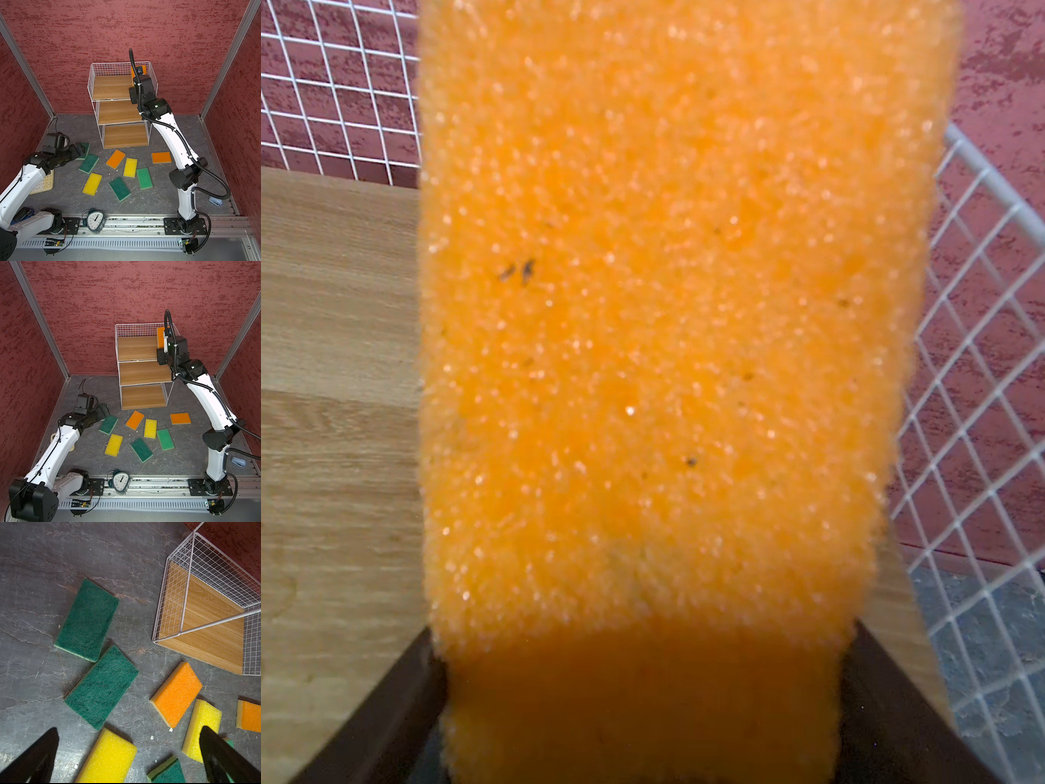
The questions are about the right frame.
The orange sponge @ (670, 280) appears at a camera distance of 6 cm.
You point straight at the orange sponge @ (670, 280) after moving 1 cm right and 6 cm up.
